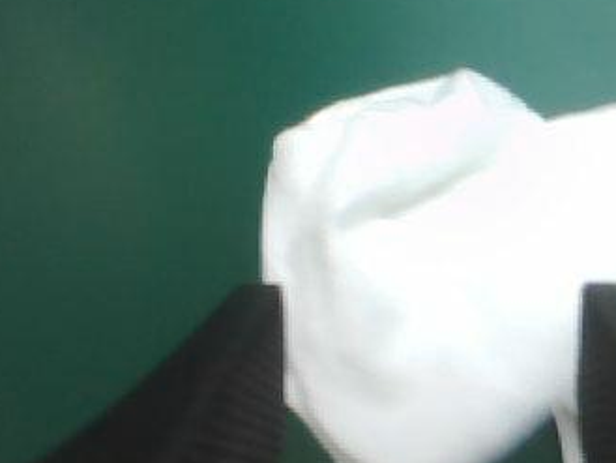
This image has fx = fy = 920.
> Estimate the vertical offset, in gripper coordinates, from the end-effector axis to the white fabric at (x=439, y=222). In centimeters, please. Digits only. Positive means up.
-5
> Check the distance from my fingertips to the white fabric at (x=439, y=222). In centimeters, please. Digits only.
13
